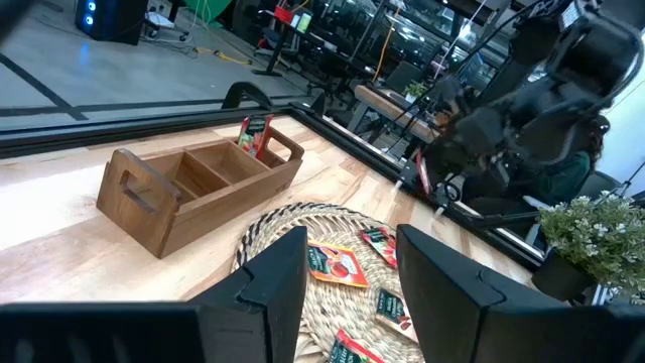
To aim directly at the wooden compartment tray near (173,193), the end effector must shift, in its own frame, down.
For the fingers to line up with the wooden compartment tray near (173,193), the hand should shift 5.0 in to the left.
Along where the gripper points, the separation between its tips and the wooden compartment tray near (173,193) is 5.5 in.
